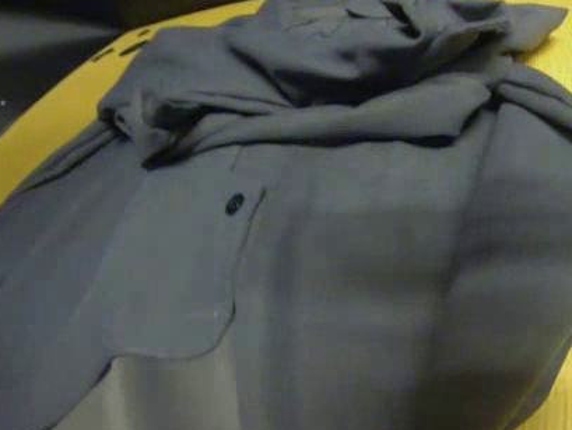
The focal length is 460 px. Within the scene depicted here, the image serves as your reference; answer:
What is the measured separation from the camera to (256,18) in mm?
509

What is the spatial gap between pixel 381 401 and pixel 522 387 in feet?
0.18

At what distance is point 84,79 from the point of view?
64.8cm

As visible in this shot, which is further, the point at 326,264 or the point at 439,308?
the point at 326,264

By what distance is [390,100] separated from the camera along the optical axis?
26.4cm

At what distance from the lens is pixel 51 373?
8.40 inches

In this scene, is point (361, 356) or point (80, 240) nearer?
point (361, 356)

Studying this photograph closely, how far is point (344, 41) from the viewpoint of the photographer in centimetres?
25.2

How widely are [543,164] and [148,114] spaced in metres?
0.27

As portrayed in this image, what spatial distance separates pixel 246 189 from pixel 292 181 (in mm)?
29

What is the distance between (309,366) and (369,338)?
1.13 inches

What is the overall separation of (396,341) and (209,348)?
86 millimetres

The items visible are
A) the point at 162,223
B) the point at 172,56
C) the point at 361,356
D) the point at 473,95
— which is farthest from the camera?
the point at 172,56

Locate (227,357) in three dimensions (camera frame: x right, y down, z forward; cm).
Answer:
(-2.9, 7.0, 19.1)

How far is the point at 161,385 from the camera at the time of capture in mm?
188

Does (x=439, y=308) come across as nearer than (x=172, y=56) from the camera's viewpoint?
Yes

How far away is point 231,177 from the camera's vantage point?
28.6 centimetres

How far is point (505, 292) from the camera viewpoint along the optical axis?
0.527 feet

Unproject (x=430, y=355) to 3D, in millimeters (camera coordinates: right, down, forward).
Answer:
(54, 62, 160)

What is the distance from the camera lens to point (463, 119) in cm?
25.0

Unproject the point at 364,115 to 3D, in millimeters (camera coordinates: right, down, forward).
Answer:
(46, -71, 272)

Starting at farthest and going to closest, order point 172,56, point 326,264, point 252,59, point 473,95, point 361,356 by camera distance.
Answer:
point 172,56 > point 252,59 > point 473,95 > point 326,264 > point 361,356

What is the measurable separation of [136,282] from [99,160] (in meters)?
0.18
